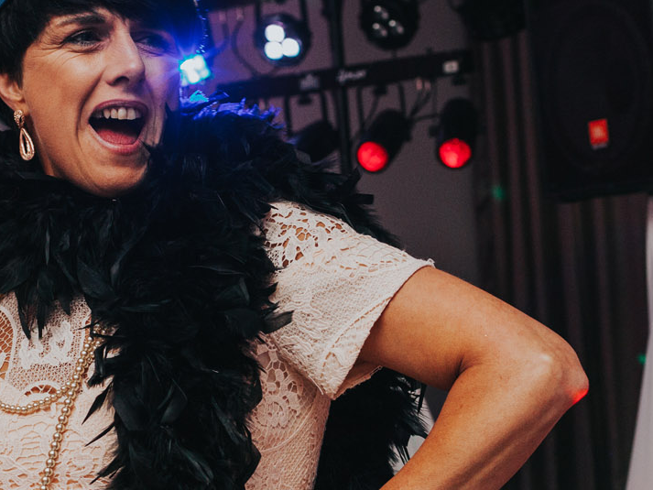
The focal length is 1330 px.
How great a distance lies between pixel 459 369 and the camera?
3.63 ft

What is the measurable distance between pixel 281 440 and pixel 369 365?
0.10m

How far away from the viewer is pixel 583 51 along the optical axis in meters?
3.13

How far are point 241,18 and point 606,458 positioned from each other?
7.09 ft

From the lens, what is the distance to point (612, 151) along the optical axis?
301 centimetres

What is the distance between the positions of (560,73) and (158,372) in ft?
7.40

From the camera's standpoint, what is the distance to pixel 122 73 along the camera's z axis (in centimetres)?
123

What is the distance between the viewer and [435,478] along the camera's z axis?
1.10m

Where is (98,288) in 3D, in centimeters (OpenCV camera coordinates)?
(-19, 4, 117)

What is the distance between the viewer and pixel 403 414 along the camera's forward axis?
1285 mm

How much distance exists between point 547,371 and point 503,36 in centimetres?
342

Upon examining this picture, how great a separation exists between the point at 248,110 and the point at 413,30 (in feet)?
10.4

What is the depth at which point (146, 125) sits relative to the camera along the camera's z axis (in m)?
1.26

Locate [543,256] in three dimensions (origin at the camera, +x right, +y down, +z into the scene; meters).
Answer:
(0.90, 0.05, 5.46)

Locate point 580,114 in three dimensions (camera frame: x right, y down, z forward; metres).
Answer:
(0.60, -0.31, 3.13)

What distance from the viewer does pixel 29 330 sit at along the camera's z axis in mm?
1182

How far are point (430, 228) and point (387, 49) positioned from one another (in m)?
1.71

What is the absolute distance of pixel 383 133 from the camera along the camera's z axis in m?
4.48
